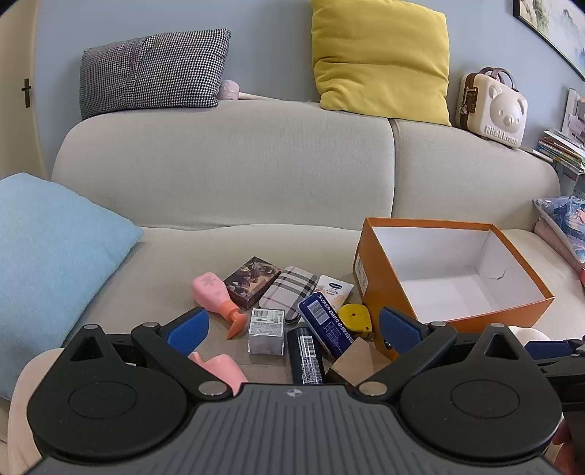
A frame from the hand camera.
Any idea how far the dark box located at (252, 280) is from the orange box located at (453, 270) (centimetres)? approximately 40.4 cm
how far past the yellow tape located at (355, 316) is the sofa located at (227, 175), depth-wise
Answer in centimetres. approximately 24.9 cm
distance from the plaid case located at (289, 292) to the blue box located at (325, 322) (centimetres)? approximately 9.7 cm
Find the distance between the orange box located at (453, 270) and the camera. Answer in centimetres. approximately 49.7 cm
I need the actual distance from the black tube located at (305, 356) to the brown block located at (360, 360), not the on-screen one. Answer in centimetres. approximately 5.9 cm
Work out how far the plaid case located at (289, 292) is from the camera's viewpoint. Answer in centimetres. approximately 39.1 cm
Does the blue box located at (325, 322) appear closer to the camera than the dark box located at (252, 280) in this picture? yes
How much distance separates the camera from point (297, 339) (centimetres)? approximately 29.4 cm
